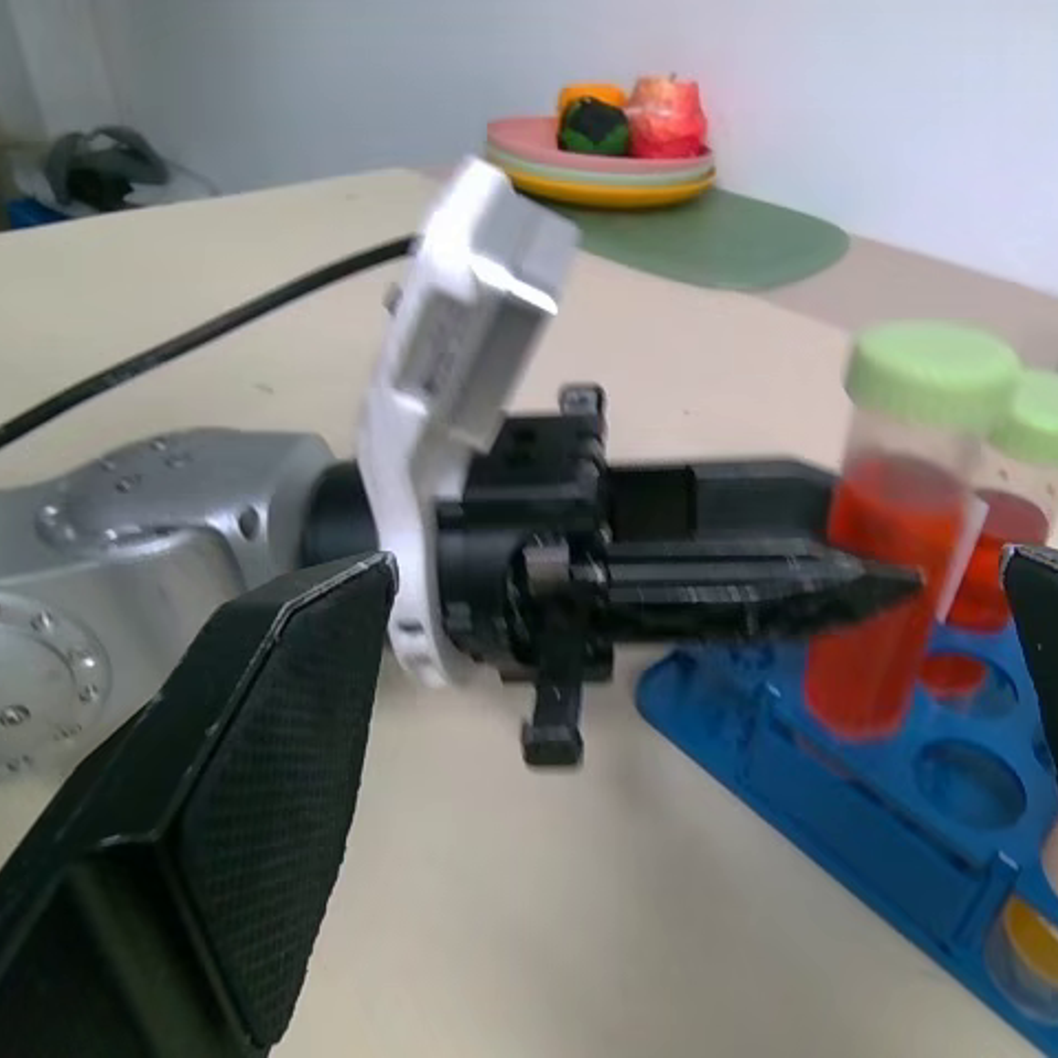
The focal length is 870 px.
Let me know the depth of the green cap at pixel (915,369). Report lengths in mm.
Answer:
Approximately 167 mm.
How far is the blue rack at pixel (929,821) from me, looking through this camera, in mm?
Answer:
Approximately 203 mm.
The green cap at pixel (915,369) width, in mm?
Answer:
Approximately 30 mm.
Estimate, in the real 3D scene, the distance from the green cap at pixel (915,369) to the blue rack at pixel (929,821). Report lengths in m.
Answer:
Approximately 0.107 m.
